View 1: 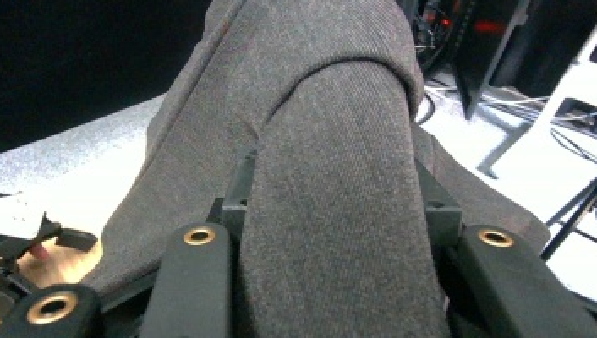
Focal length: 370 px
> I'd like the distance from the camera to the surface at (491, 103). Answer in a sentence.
It's 6.1 feet away.
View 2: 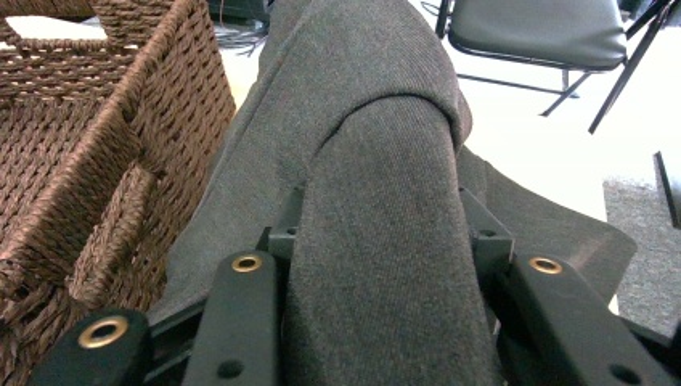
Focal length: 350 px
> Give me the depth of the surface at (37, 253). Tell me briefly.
Somewhere near 0.4 feet.
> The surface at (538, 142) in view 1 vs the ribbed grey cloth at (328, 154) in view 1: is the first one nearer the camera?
no
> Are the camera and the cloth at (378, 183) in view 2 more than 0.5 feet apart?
no
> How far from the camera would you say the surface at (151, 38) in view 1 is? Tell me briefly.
Depth: 4.2 feet.
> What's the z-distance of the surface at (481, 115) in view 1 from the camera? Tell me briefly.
About 6.0 feet.
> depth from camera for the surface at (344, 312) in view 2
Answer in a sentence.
Its depth is about 0.2 feet.
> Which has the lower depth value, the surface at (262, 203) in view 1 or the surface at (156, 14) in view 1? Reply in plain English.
The surface at (262, 203) in view 1, by the look of it.
